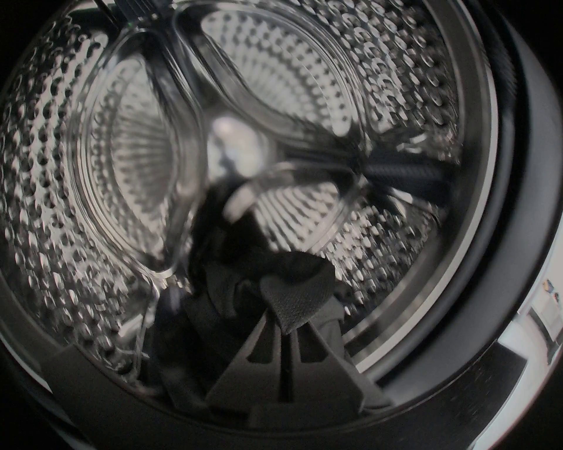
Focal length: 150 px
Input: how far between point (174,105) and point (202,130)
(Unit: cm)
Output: 5.0cm.
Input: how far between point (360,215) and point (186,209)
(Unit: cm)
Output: 31.5cm.
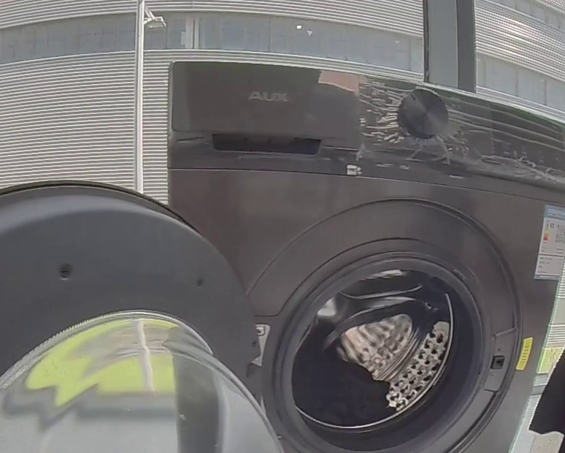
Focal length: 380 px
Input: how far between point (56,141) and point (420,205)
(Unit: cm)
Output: 99.3cm.
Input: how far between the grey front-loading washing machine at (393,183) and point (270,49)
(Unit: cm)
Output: 78.3cm.
